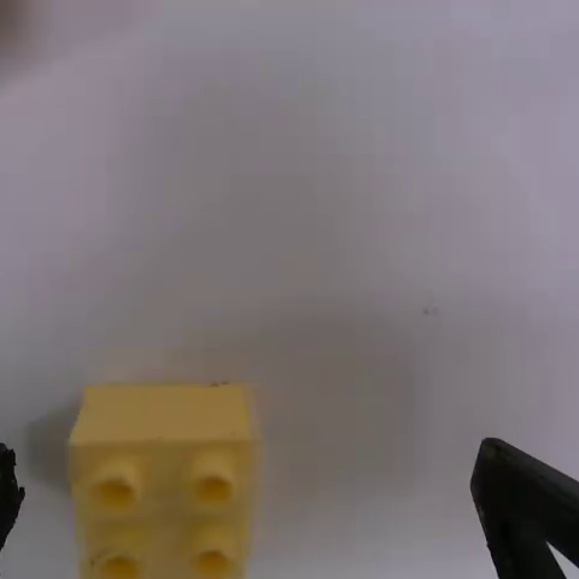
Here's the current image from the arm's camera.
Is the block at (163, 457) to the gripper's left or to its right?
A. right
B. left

B. left

